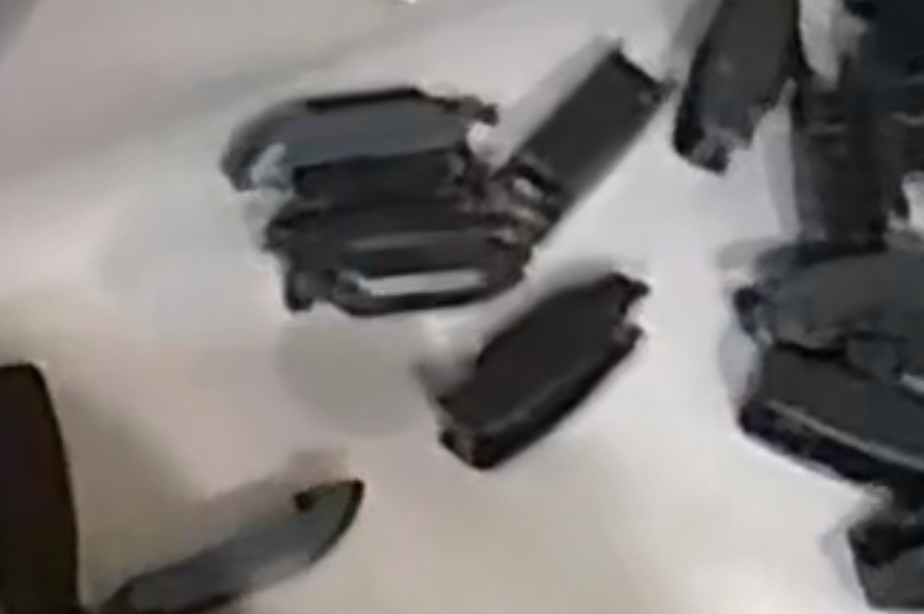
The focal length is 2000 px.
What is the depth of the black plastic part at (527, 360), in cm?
39.4
